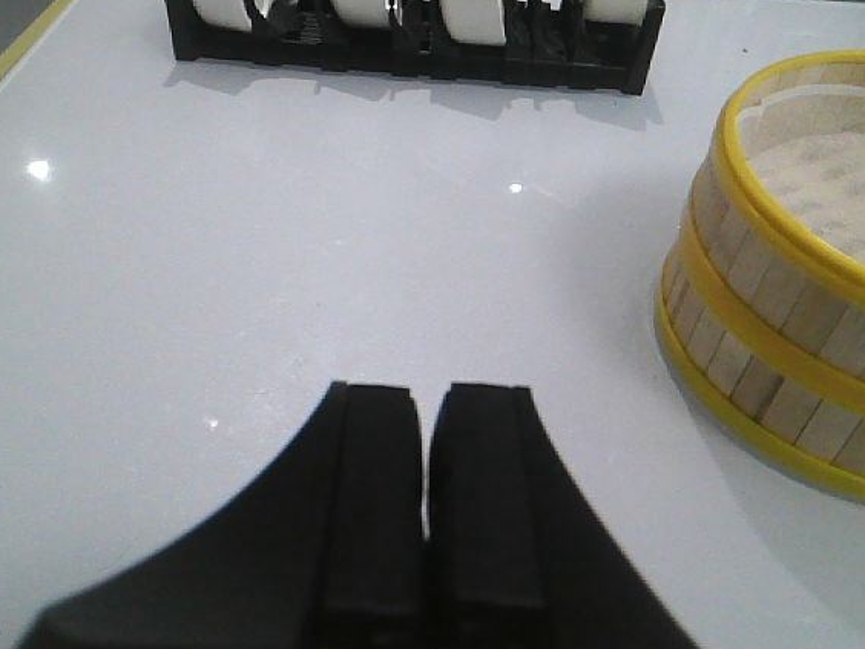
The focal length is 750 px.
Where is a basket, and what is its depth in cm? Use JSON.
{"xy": [789, 287], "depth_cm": 33.2}
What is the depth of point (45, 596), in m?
0.319
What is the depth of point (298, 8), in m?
0.694
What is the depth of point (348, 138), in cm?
58.4
